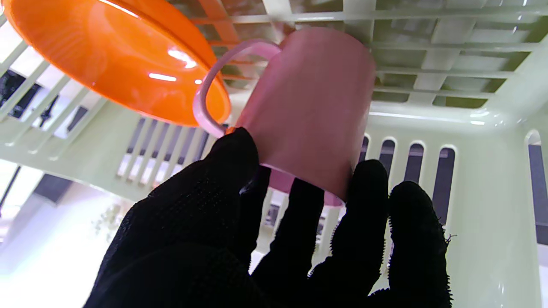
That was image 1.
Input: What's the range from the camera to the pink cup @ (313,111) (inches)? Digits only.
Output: 4
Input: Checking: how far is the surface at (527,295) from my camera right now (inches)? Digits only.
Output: 5
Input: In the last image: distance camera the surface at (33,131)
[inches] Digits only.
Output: 10
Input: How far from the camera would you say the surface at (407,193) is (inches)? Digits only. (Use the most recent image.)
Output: 4
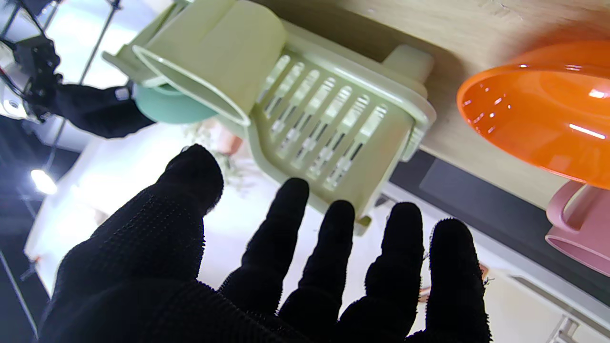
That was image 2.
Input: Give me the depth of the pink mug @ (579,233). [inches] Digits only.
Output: 9
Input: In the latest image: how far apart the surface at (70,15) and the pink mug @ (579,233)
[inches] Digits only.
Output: 123
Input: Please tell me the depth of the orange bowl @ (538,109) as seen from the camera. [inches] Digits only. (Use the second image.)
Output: 8
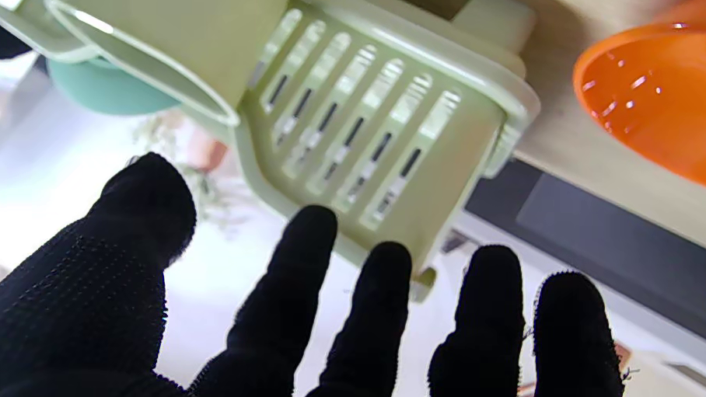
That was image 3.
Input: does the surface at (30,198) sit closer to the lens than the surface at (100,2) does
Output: no
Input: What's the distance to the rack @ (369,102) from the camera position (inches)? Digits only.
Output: 11
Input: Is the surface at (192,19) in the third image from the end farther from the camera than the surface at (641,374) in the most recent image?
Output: no
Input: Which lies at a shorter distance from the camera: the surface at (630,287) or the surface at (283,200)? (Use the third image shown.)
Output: surface at (283,200)
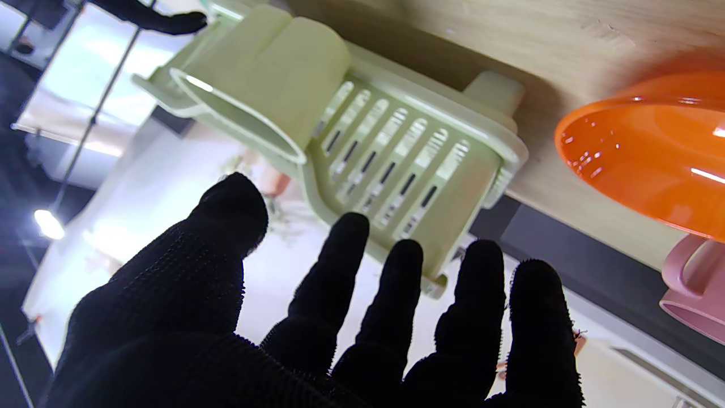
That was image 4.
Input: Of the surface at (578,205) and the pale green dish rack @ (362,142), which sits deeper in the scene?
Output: surface at (578,205)
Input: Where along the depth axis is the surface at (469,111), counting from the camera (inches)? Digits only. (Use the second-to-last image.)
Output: 10
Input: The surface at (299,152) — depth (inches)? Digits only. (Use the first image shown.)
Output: 4
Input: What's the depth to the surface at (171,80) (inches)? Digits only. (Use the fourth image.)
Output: 13
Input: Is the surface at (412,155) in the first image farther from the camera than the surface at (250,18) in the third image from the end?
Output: no
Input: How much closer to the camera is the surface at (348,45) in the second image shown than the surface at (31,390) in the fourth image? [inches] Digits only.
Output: 58
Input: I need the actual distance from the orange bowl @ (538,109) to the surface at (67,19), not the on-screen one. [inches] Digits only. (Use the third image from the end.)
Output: 121
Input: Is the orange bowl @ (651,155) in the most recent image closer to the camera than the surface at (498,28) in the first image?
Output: no
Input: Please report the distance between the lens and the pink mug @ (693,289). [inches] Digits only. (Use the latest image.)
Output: 9
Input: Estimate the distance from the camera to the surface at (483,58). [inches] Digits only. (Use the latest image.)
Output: 10
